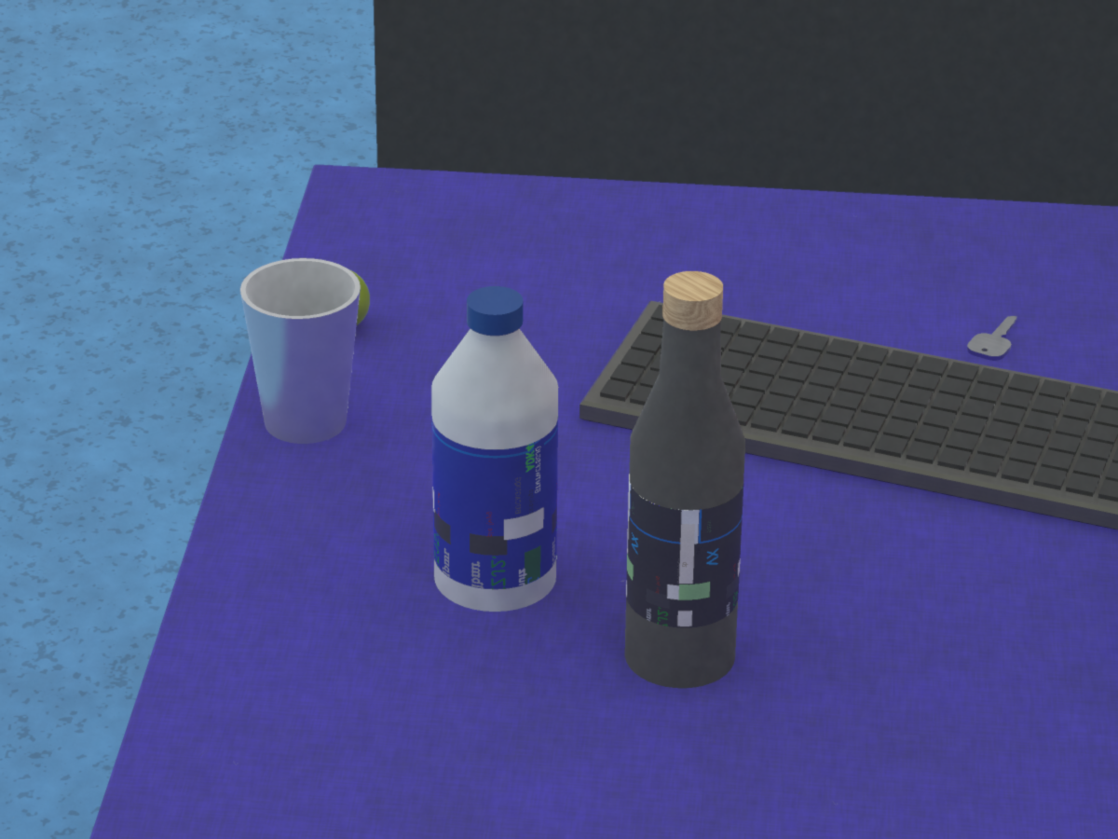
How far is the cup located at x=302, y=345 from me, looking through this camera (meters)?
1.88
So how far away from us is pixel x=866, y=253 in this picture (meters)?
2.13
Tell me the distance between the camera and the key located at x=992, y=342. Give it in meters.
2.03
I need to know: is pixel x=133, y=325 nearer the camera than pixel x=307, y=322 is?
No.
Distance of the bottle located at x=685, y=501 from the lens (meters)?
1.67
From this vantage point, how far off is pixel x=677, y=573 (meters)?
1.69
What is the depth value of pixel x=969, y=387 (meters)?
1.96
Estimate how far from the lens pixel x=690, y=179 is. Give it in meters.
2.61
